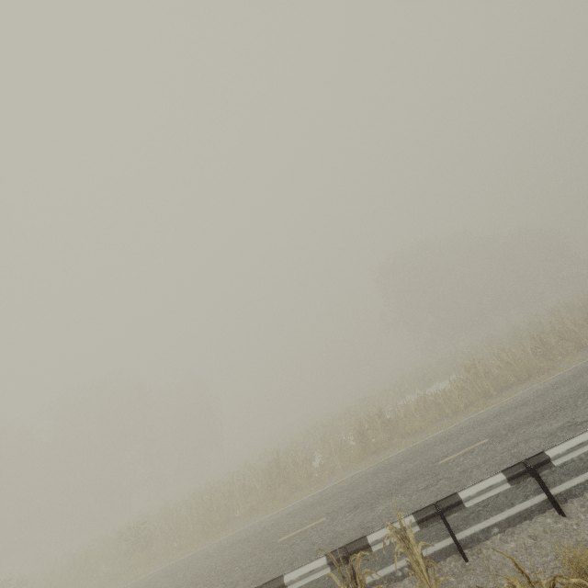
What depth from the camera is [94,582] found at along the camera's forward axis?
1568 centimetres

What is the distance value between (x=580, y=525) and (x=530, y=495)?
1059 mm

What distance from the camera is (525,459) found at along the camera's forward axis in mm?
6012

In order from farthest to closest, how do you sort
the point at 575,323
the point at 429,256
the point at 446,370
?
the point at 429,256 → the point at 446,370 → the point at 575,323

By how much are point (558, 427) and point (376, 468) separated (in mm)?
6634

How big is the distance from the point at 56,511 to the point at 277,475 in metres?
32.8

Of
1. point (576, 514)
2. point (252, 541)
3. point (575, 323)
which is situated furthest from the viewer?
point (575, 323)

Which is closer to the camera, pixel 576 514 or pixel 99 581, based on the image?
pixel 576 514

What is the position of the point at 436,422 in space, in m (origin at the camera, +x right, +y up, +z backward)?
(7.34, -6.58, -15.10)

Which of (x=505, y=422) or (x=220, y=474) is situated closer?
(x=505, y=422)

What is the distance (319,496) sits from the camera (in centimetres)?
1216

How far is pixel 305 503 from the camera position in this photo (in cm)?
1209

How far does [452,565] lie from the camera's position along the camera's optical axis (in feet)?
18.4

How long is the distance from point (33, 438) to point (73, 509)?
31.4 ft

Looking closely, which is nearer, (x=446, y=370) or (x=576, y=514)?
(x=576, y=514)
